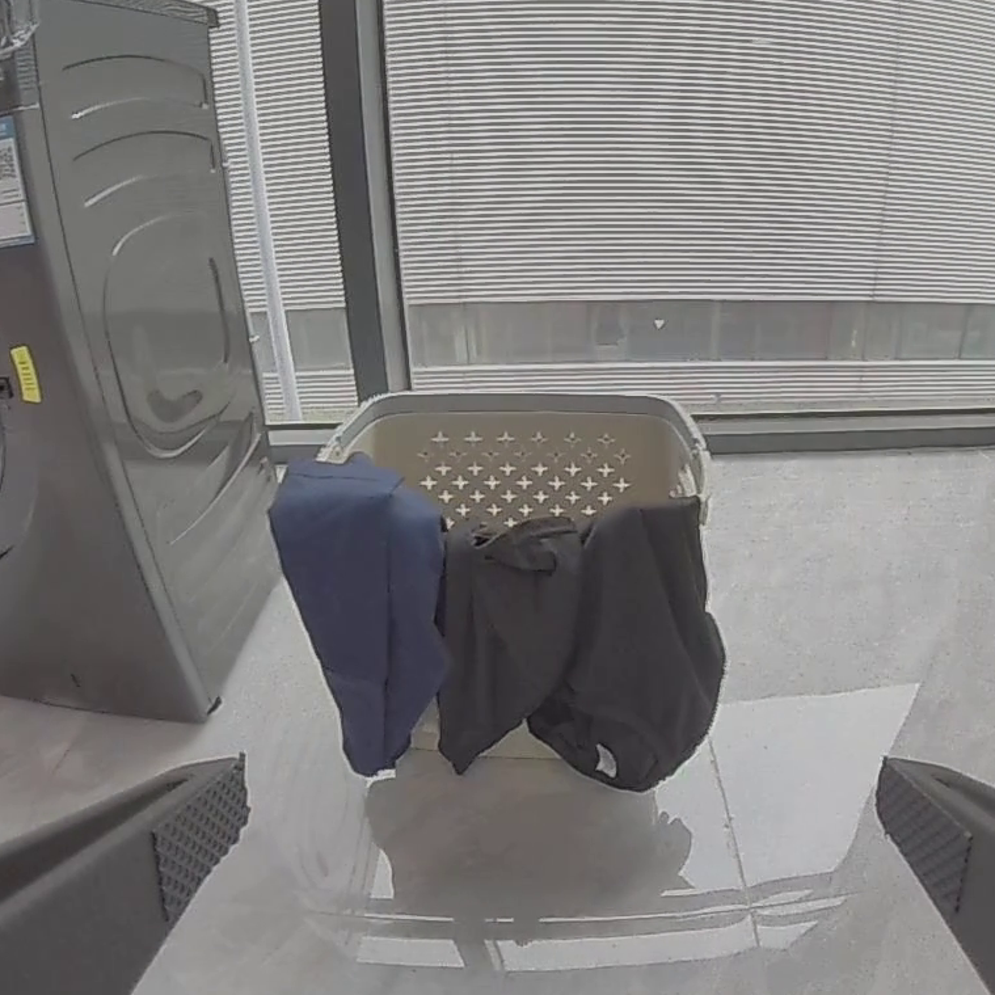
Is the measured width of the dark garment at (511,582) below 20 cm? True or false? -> true
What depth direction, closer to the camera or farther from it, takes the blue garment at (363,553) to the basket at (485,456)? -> farther
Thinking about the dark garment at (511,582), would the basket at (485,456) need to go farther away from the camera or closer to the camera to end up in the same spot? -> closer
